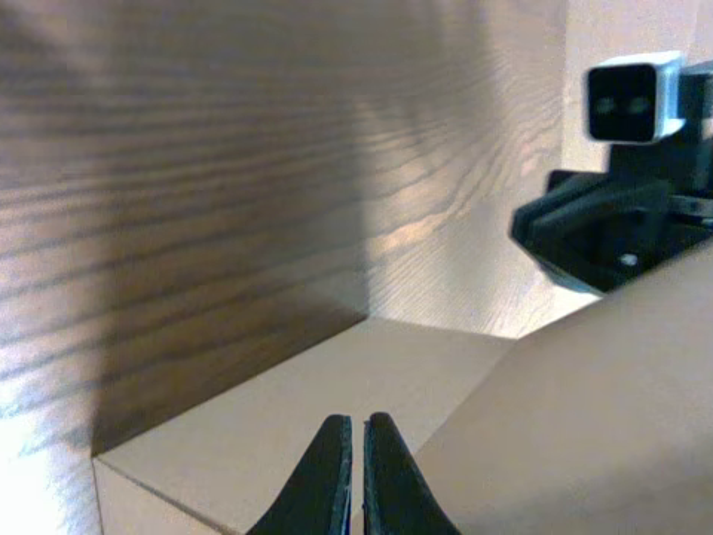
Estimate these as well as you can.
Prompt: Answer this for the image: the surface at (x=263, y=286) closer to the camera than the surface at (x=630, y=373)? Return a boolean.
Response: False

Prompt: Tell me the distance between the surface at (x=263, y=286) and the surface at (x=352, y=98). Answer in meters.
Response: About 0.127 m, straight-line.

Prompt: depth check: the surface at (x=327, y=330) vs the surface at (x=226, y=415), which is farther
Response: The surface at (x=327, y=330) lies farther out.

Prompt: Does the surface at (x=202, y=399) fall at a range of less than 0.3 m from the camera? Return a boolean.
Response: True

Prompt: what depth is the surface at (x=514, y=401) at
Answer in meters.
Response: 0.173 m from the camera.

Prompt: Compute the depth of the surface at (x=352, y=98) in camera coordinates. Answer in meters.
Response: 0.284 m from the camera.

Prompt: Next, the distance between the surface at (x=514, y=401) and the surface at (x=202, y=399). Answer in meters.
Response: Looks like 0.129 m.

